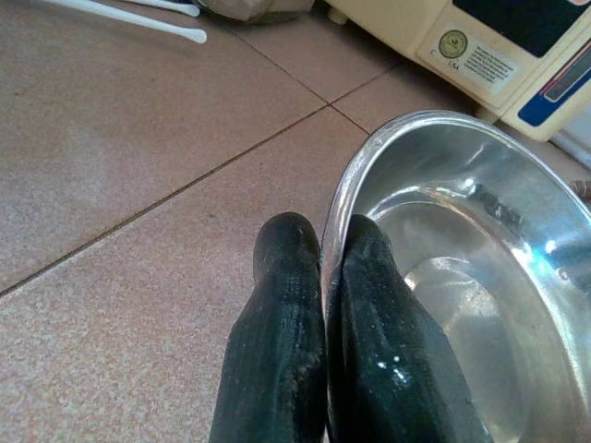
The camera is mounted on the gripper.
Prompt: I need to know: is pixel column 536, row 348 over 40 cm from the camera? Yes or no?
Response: No.

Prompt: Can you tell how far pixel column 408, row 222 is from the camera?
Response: 15.6 cm.

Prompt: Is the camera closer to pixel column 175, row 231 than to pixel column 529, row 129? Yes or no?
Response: Yes.

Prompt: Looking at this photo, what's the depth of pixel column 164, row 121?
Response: 17.2 cm.

